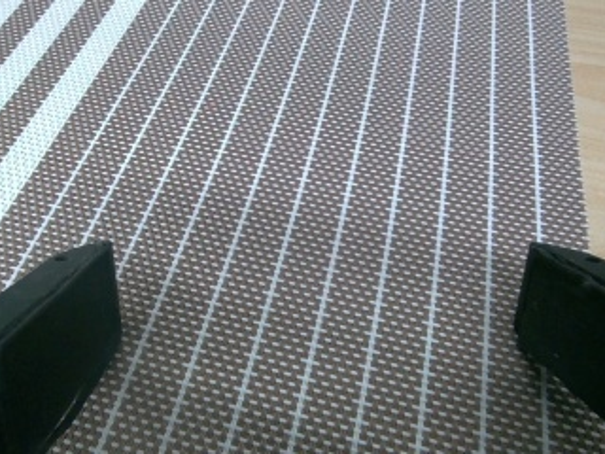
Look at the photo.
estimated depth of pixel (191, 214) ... 0.111 m.
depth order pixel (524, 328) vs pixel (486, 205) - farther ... Pixel (486, 205).
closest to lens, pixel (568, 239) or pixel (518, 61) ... Pixel (568, 239).
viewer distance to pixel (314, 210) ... 0.113 m.
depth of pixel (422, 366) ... 0.096 m.
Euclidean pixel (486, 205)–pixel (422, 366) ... 0.049 m.
